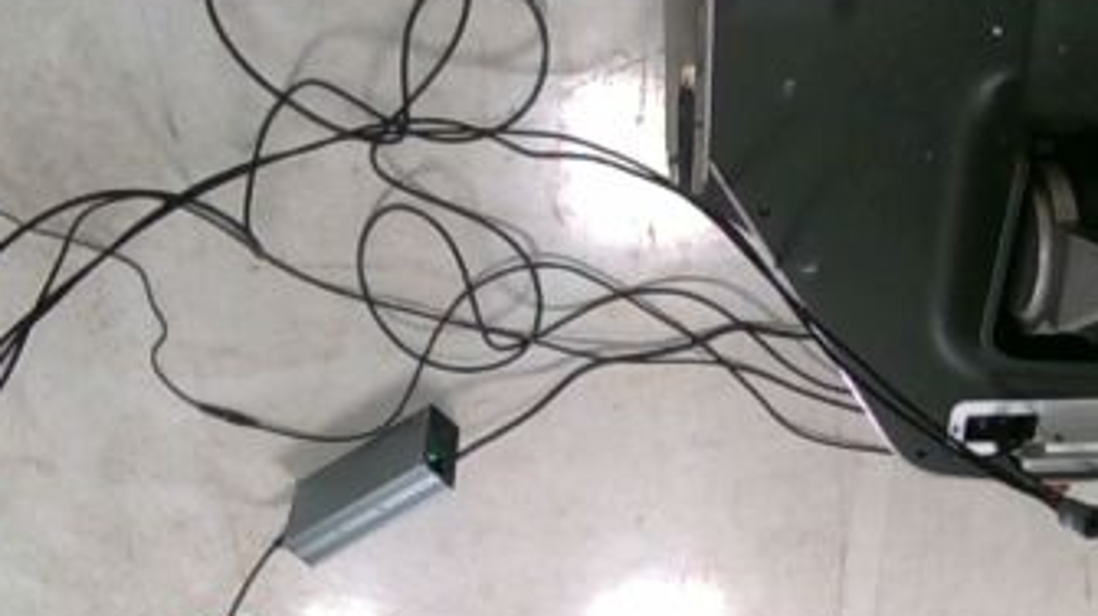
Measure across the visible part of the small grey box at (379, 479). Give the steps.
Actual size ≈ 22.8 cm
Opposite edges: (281, 536), (458, 435)
Apparent size = √((458 − 281)² + (536 − 435)²) = 204 px
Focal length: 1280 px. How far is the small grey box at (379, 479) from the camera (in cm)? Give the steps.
Distance = focal length × actual size ÷ apparent size = 1280 × 22.8 ÷ 204 = 143.1 cm
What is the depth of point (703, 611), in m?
1.70
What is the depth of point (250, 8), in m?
1.13
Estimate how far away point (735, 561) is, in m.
1.64
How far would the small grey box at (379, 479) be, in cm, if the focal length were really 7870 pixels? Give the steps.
Distance = focal length × actual size ÷ apparent size = 7870 × 22.8 ÷ 204 = 879.6 cm
